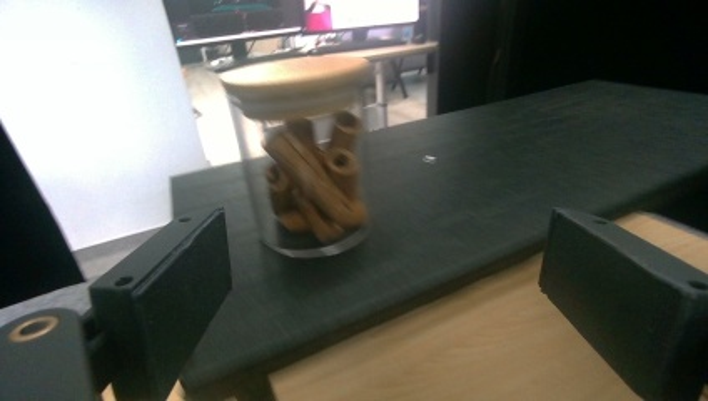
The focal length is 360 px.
What's the camera depth reading for the spot at pixel (87, 184)? Report lengths in metres.
about 1.49m
Between the stick jar at (304, 154) and the black shelf at (503, 159), which is at greater depth?
the black shelf
The stick jar at (304, 154) to the black shelf at (503, 159), how far? Report lengths in metres.
about 0.17m
distance from camera to the spot at pixel (82, 39)? Report lengths in metres.
about 1.30m
Which is more close to camera, the spot at pixel (30, 261) or the spot at pixel (237, 65)?
the spot at pixel (30, 261)
Seen from the camera, which is farther off, the spot at pixel (548, 380) or the spot at pixel (520, 44)?
the spot at pixel (520, 44)
